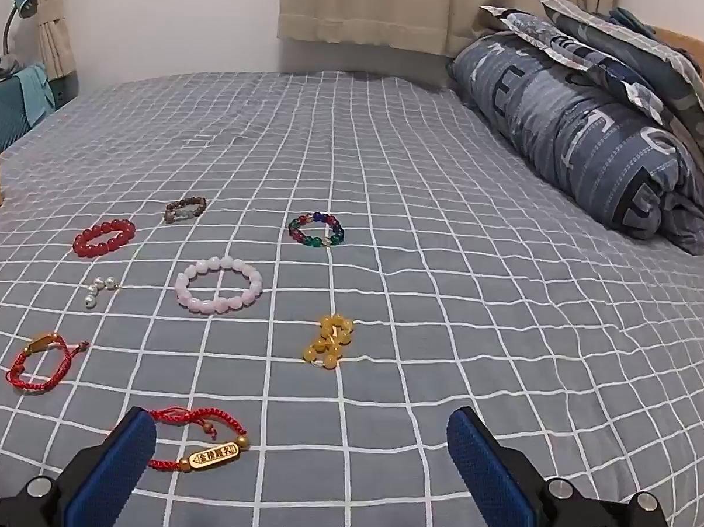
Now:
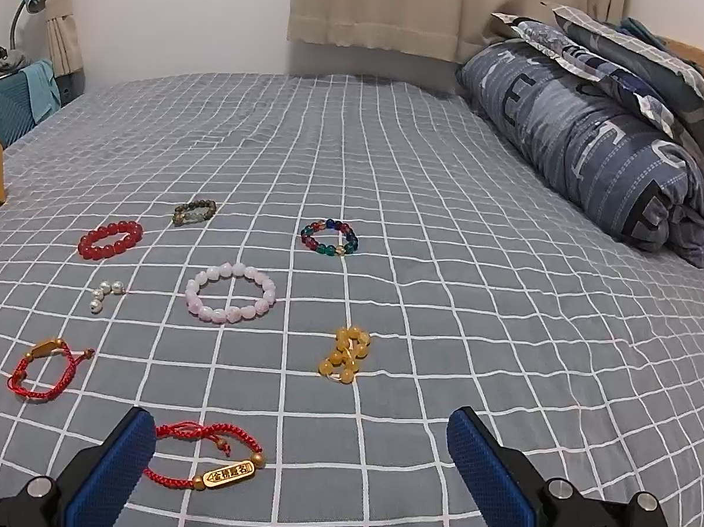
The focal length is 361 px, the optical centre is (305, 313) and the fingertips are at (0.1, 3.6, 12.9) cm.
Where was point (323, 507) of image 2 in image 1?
[306, 488]
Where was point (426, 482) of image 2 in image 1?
[409, 464]
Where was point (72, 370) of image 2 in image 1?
[67, 362]
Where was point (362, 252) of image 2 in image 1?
[348, 243]
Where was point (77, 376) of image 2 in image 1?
[72, 368]
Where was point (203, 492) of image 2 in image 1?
[190, 473]
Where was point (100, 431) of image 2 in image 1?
[94, 420]
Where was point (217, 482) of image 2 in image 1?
[203, 463]
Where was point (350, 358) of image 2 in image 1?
[334, 344]
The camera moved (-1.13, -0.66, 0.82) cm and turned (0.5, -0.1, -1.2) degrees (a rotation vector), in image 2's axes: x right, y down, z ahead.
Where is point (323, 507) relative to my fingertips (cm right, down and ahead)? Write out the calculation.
Same point in image 1: (306, 488)
Lens distortion: too large to triangulate
Depth: about 17.5 cm
Right of the camera: about 0.9 cm
Down from the camera: about 10.5 cm
From the fingertips = (right, down, depth) - fingertips = (0.9, 10.5, 17.5) - (0.1, 3.6, 12.9) = (0.8, 6.9, 4.6) cm
Between the fingers? no
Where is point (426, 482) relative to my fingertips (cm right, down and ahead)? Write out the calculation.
Same point in image 1: (409, 464)
Lens distortion: too large to triangulate
Depth: about 18.8 cm
Right of the camera: about 7.2 cm
Down from the camera: about 10.0 cm
From the fingertips = (right, down, depth) - fingertips = (7.2, 10.0, 18.8) - (0.1, 3.6, 12.9) = (7.1, 6.4, 5.9) cm
Between the fingers? no
